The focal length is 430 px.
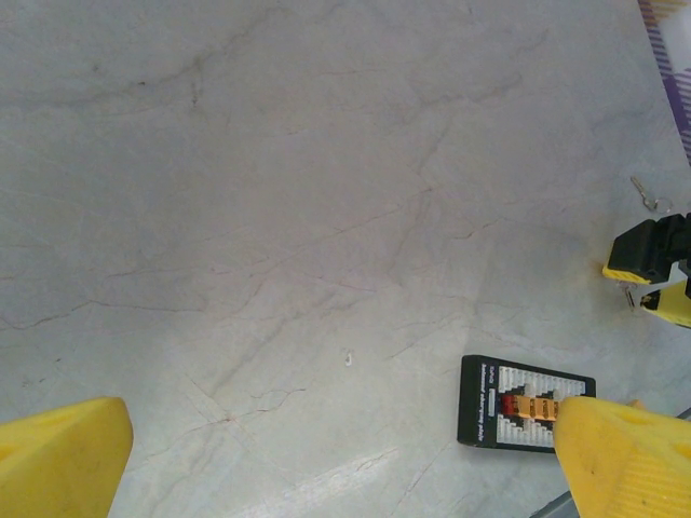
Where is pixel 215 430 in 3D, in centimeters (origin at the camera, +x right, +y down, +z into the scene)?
(-7.3, 10.0, 24.8)

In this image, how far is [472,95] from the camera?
408 mm

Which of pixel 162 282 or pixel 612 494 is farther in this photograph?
pixel 162 282

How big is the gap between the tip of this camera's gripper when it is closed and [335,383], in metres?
0.200

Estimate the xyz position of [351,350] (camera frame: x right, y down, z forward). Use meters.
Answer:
(0.008, 0.063, 0.298)

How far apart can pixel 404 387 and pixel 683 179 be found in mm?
537

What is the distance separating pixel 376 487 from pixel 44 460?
260mm

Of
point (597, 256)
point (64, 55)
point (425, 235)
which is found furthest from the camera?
point (597, 256)

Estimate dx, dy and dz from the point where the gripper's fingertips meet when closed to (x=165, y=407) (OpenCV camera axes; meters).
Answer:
(-0.099, 0.048, 0.146)

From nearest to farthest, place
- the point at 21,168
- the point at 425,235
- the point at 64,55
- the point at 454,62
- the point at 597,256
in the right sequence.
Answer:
the point at 21,168, the point at 64,55, the point at 425,235, the point at 454,62, the point at 597,256

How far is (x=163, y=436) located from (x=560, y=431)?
0.214m

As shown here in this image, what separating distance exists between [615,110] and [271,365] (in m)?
0.532

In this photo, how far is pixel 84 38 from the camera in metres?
0.257

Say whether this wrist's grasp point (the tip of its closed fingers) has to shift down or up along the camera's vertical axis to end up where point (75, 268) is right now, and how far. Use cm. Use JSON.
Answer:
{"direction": "up", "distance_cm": 3.1}

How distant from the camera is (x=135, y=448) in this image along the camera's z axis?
8.97 inches

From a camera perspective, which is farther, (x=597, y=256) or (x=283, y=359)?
(x=597, y=256)

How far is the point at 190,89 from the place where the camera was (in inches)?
11.07

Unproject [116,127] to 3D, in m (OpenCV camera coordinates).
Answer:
(-0.136, -0.081, 0.255)

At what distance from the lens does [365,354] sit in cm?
30.2

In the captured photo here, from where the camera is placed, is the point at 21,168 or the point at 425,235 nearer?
the point at 21,168

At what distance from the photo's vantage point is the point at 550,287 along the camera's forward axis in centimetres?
40.4

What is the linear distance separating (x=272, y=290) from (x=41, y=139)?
15.8 centimetres

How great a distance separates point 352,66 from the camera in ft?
1.140

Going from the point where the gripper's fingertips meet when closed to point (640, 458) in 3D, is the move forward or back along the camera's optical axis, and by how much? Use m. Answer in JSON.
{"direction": "back", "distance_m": 0.024}

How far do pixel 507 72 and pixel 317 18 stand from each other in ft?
0.713

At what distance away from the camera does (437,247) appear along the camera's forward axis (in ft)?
1.151

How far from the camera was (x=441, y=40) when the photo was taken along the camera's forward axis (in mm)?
403
